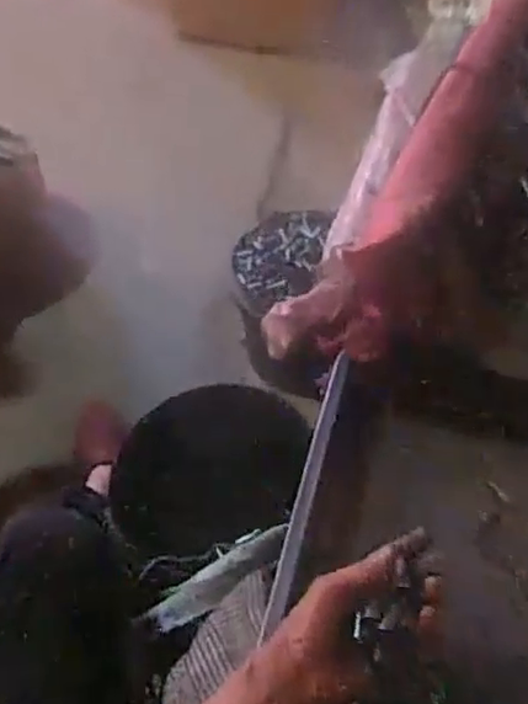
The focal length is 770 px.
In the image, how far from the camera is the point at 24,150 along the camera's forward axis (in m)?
1.31

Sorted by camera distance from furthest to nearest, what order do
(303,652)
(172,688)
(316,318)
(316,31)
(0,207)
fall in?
1. (316,31)
2. (0,207)
3. (316,318)
4. (172,688)
5. (303,652)

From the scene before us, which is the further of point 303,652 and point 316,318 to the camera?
point 316,318

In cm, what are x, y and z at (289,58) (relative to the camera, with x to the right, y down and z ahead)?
(6.5, -75.0, 202.9)

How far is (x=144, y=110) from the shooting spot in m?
2.28

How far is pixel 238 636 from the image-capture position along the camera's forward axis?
1.949 feet

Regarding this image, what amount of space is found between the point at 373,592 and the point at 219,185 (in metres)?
1.84

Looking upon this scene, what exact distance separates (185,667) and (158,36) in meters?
1.90

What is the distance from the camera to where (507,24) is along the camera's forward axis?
789 mm

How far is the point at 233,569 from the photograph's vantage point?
674 mm

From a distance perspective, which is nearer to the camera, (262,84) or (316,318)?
(316,318)

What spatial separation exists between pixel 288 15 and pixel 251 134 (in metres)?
0.31

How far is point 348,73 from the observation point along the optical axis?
6.320 feet

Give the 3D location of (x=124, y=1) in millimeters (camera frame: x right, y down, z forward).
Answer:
(-363, -908, 2057)

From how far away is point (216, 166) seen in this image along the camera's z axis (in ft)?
7.25

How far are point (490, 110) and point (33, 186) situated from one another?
82.1 cm

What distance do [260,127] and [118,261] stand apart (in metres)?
0.88

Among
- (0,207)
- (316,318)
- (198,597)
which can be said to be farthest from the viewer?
(0,207)

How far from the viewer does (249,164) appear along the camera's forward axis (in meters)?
2.17

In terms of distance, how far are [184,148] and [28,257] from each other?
3.437 ft

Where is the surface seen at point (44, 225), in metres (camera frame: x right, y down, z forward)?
(-0.375, -0.214, 1.329)

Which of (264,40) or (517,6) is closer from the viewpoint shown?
(517,6)

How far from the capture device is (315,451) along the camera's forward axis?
2.120 feet
